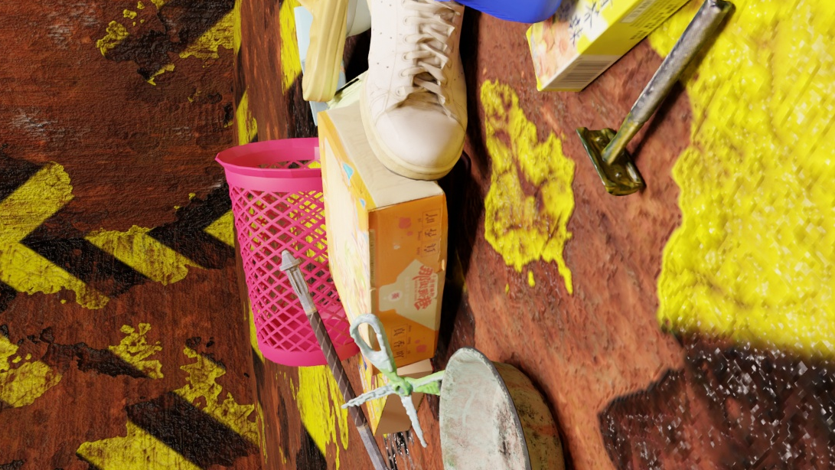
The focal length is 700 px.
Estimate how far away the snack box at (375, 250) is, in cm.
62.3
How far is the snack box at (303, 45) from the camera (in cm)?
88.3
